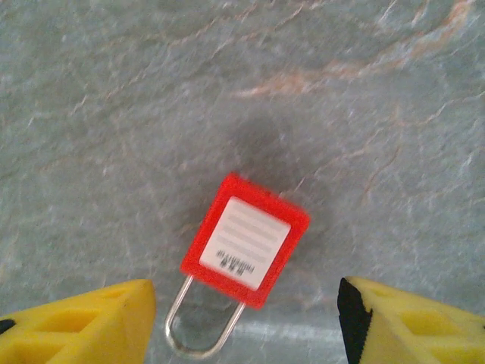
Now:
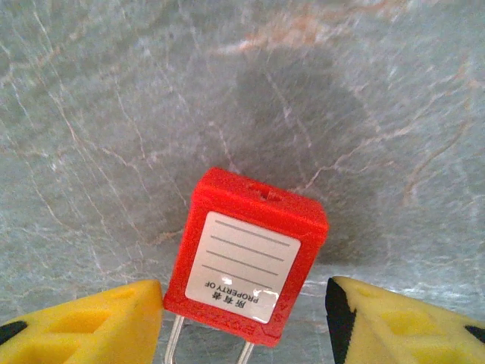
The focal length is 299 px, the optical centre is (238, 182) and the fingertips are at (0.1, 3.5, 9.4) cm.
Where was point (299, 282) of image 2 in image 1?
[285, 258]
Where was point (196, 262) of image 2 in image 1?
[213, 235]
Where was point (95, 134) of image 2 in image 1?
[141, 147]
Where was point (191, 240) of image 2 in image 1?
[213, 217]
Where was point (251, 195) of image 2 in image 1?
[260, 190]
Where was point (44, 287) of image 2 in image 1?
[77, 274]
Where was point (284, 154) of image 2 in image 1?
[279, 166]
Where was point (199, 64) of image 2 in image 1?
[223, 102]
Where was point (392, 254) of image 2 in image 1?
[356, 241]
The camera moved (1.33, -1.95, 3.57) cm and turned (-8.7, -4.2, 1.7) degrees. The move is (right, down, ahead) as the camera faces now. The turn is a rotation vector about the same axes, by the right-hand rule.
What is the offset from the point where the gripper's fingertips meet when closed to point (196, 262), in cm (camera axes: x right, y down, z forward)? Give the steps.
Same point in image 1: (213, 235)
Lens distortion: small
With the camera's turn undone = (213, 235) rotated by (8.7, 4.2, -1.7) degrees = (236, 189)
Shift in y = 189 − 262 = -73 px
Pixels from centre = 189 − 182 = 7 px
Depth = (focal length × move down − pixels from centre × move ahead) / shift = (299 × (-1.95) − 7 × 3.57) / (-73) = (-583.05 − 24.99) / (-73) = -608.04 / (-73) = 8.3 cm
Right of the camera = (x − centre x) × depth / focal length = (196 − 238) × 8.3 / 299 = -1.2 cm
Down from the camera = (y − centre y) × depth / focal length = (262 − 182) × 8.3 / 299 = 2.2 cm
From the fingertips = (right, down, depth) − fingertips = (-1.2, 2.2, 8.3) − (0.1, 3.5, 9.4) = (-1.3, -1.3, -1.1) cm
Between the fingers? maybe
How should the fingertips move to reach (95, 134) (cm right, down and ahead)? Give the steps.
Same point in image 1: (141, 147)
Lens distortion: small
With the camera's turn undone = (141, 147) rotated by (8.7, 4.2, -1.7) degrees = (161, 104)
Shift in x = 161 − 95 = 66 px
Pixels from centre = 161 − 238 = -77 px
Depth = (focal length × move right − pixels from centre × move ahead) / shift = (299 × 1.33 − (-77) × 3.57) / 66 = (397.67 − (-274.89)) / 66 = 672.56 / 66 = 10.2 cm
Right of the camera = (x − centre x) × depth / focal length = (95 − 238) × 10.2 / 299 = -4.9 cm
Down from the camera = (y − centre y) × depth / focal length = (134 − 182) × 10.2 / 299 = -1.6 cm
From the fingertips = (right, down, depth) − fingertips = (-4.9, -1.6, 10.2) − (0.1, 3.5, 9.4) = (-5.0, -5.1, 0.8) cm
Between the fingers? no
